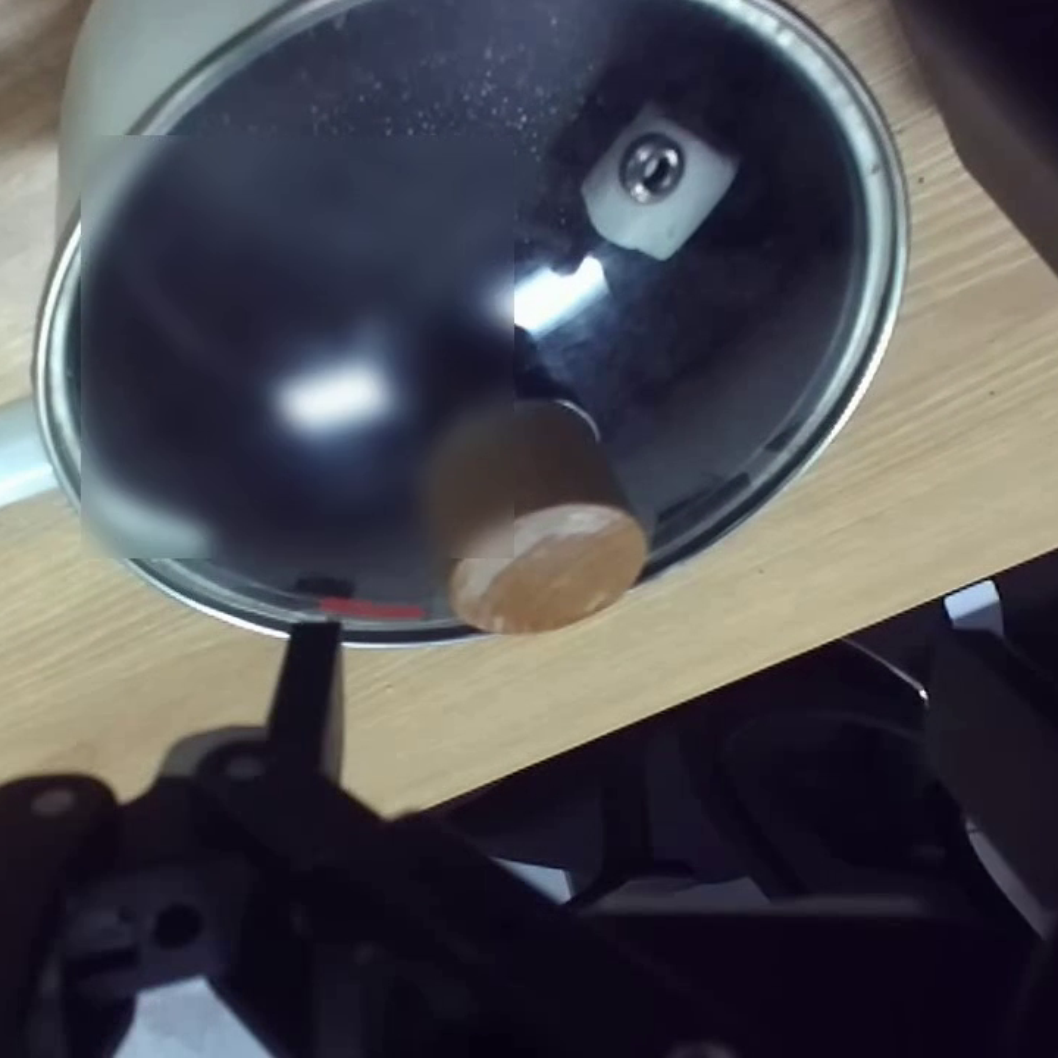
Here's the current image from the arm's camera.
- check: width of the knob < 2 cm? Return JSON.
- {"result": false}
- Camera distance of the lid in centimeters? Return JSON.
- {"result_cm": 21.1}
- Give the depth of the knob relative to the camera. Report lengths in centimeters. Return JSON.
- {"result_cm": 18.1}
